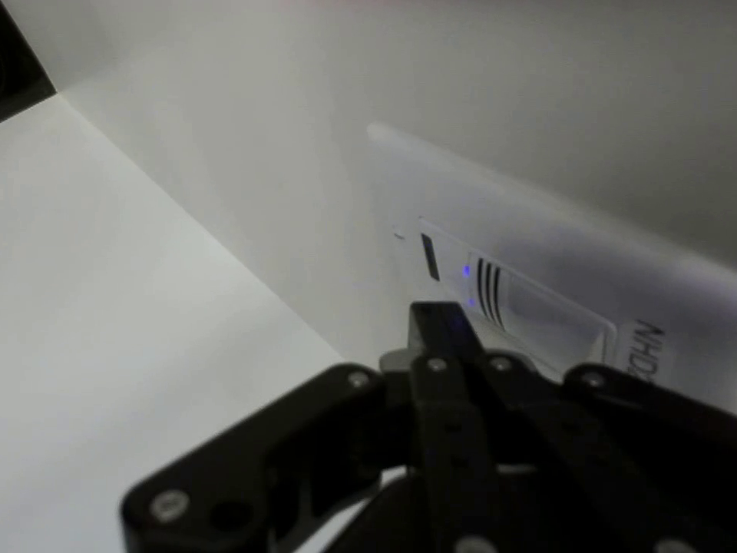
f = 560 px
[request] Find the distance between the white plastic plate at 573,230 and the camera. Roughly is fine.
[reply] Seen from the camera, the white plastic plate at 573,230 lies at a depth of 13 centimetres.
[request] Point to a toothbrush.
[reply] I don't see any toothbrush in this image.
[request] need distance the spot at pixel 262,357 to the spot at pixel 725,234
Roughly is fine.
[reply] The distance of the spot at pixel 262,357 from the spot at pixel 725,234 is about 32 centimetres.
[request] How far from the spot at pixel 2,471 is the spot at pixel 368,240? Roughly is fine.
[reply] Straight-line distance, the spot at pixel 368,240 to the spot at pixel 2,471: 30 centimetres.
